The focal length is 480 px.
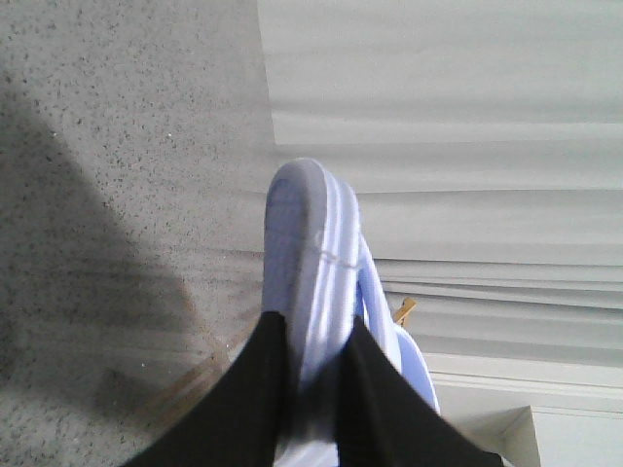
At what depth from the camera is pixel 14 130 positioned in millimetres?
196

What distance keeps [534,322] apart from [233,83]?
101.9 cm

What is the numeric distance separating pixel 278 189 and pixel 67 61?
158 millimetres

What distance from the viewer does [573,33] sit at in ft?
1.97

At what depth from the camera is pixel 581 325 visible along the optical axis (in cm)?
117.9

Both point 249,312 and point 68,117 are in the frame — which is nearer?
point 68,117

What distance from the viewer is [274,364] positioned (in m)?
0.09

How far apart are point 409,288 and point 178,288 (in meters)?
0.84

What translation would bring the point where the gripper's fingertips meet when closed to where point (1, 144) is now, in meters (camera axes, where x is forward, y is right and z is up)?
(0.073, -0.121, 0.060)

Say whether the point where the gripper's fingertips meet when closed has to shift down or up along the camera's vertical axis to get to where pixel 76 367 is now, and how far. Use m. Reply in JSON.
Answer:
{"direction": "down", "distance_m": 0.046}

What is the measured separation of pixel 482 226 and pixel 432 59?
1.245 ft

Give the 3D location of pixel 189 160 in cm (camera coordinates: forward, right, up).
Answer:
(39.4, -10.0, 4.4)

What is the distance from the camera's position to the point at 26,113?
203 millimetres

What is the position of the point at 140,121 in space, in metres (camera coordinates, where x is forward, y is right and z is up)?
(0.306, -0.109, 0.059)

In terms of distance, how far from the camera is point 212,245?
47.0 cm

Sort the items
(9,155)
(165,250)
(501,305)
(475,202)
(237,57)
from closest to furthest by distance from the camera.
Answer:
(9,155) < (165,250) < (237,57) < (475,202) < (501,305)

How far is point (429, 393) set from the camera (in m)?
0.19

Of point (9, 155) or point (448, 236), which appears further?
point (448, 236)

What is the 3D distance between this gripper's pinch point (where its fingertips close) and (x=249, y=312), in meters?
0.55

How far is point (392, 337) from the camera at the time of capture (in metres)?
0.15

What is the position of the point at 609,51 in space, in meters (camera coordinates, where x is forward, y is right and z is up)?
(0.638, 0.393, 0.215)

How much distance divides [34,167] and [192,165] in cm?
19.4

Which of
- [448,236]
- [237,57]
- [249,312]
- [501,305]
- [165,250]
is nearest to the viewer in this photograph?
[165,250]

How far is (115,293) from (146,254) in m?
0.04

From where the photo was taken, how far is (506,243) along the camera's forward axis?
95.1cm

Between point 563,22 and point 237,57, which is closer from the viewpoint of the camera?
point 237,57

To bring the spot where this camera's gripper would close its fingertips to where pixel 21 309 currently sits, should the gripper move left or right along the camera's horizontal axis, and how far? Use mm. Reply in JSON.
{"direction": "left", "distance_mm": 124}
